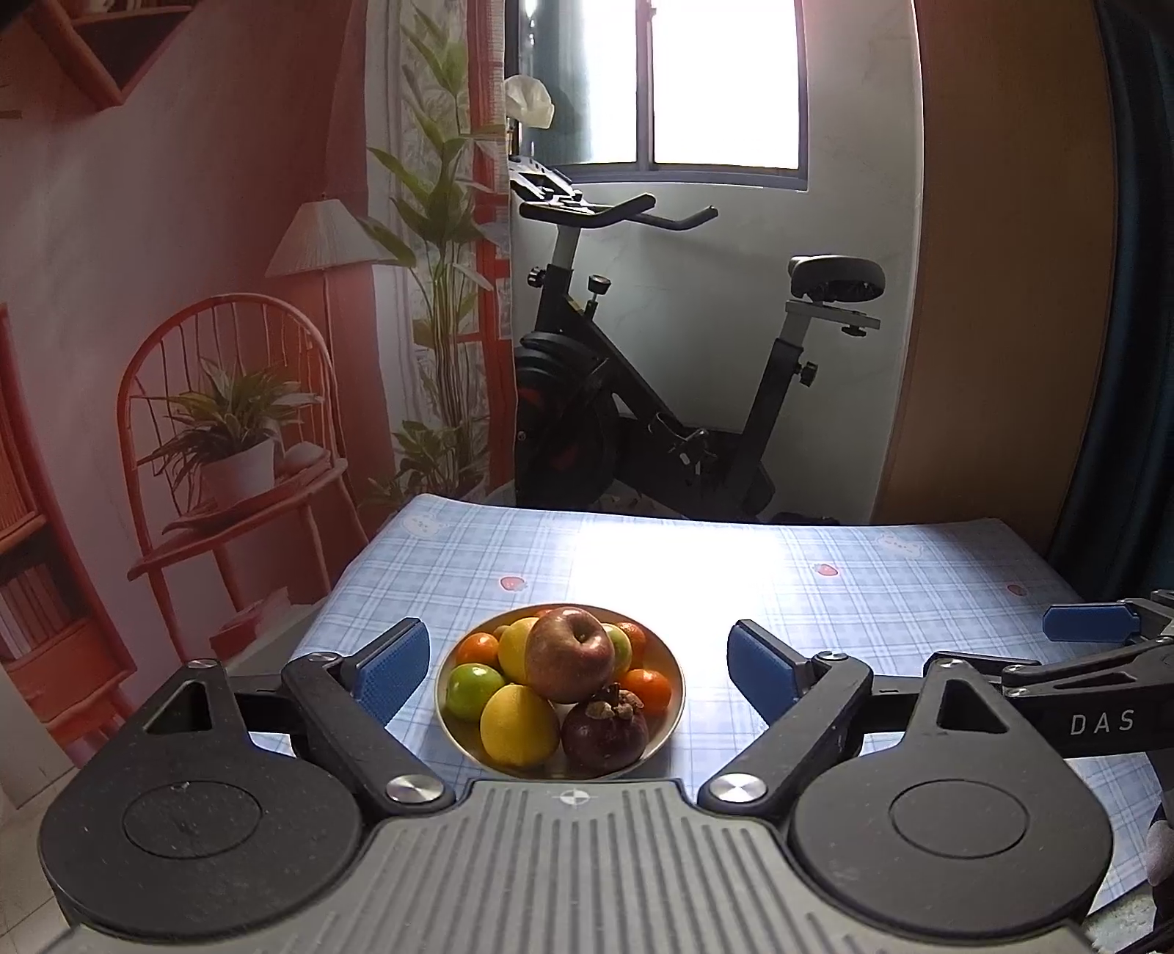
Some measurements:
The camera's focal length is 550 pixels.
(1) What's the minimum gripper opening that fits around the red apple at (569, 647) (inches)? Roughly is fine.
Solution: 2 inches or so.
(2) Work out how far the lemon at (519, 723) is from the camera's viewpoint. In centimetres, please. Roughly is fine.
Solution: 34 centimetres or so.
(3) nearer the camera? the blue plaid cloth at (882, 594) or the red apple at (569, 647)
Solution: That would be the red apple.
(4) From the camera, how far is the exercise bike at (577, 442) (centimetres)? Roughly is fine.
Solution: That's 141 centimetres.
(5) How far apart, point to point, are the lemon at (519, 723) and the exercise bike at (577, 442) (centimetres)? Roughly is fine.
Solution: Roughly 111 centimetres.
